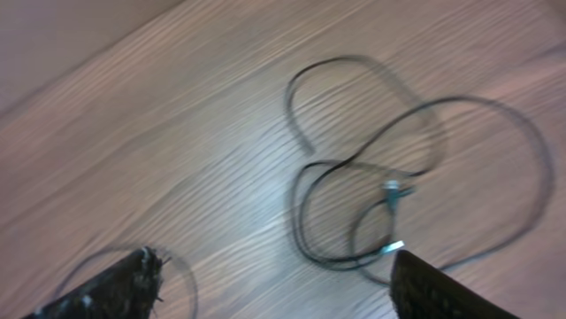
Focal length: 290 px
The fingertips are 33.2 cm off the table.
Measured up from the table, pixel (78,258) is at 0.0 cm.
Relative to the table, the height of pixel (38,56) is 5.1 cm.
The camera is 43.0 cm above the table.
